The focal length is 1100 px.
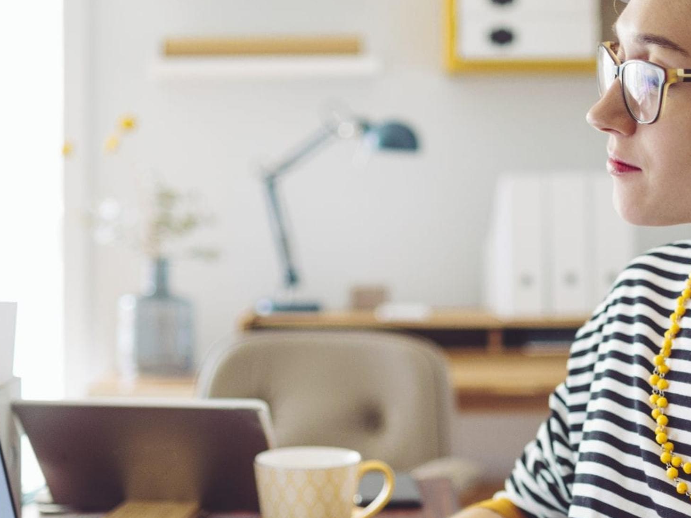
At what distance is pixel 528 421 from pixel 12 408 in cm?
212

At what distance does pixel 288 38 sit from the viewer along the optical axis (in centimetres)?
328

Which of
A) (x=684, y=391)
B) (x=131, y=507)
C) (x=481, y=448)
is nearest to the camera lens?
(x=684, y=391)

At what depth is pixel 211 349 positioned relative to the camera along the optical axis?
3.37 m

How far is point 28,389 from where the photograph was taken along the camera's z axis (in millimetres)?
3533

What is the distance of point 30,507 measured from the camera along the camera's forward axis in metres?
1.40

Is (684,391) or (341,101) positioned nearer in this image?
(684,391)

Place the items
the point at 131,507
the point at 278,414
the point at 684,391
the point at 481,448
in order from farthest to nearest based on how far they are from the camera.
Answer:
the point at 481,448, the point at 278,414, the point at 131,507, the point at 684,391

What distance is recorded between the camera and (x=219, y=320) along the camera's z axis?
3.41 m

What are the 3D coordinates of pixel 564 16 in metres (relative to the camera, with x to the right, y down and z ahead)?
(0.61, -0.67, 3.06)

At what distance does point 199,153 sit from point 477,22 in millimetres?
928

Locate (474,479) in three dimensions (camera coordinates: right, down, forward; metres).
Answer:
(0.24, 0.42, 2.06)

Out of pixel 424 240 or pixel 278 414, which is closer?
pixel 278 414

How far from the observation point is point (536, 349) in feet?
9.64

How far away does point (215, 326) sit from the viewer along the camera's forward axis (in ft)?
11.2

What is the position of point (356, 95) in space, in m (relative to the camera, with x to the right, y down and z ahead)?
(0.04, -0.49, 3.36)

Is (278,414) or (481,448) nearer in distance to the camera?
(278,414)

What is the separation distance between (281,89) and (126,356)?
923 millimetres

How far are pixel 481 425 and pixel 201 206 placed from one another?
1.07 m

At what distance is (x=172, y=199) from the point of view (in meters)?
3.26

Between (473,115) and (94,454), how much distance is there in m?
2.25

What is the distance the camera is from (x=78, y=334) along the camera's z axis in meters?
3.42

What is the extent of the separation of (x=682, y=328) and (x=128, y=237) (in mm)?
2590
